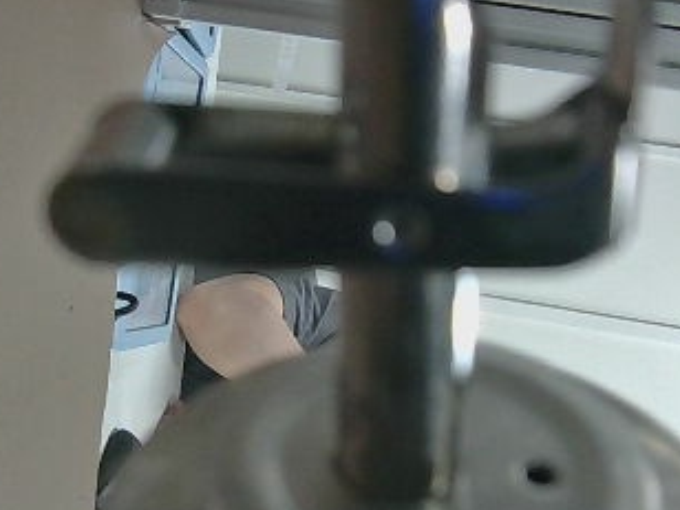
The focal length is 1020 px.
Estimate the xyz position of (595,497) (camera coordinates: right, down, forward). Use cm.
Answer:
(3.2, 3.0, 12.7)

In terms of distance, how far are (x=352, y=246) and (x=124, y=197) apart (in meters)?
0.025

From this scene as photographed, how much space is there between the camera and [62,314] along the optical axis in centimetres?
52.8

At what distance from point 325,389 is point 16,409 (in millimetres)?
376

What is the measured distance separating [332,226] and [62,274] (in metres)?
0.432

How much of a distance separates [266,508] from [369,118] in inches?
1.97

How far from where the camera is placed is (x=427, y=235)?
0.111 meters

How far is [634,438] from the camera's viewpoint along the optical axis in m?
0.141

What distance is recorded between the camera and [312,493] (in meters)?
0.128

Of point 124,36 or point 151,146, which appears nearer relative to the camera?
point 151,146

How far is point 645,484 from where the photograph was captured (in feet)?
0.435

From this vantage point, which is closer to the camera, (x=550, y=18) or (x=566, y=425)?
(x=566, y=425)

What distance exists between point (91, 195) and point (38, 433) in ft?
1.439

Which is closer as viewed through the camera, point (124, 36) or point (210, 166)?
point (210, 166)

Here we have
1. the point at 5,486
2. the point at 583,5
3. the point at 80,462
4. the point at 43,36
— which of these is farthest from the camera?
the point at 80,462

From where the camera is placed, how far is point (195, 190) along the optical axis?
111 mm

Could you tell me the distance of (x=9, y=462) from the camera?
1.584 feet

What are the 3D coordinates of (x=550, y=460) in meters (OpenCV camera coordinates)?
(0.027, 0.027, 0.134)

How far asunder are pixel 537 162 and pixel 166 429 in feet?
0.237

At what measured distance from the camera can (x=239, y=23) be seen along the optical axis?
0.555 metres

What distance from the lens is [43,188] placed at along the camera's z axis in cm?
47.1

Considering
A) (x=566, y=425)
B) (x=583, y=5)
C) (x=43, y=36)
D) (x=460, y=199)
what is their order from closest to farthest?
(x=460, y=199)
(x=566, y=425)
(x=43, y=36)
(x=583, y=5)

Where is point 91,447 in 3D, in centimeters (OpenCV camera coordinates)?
(-15.3, 11.8, 61.7)
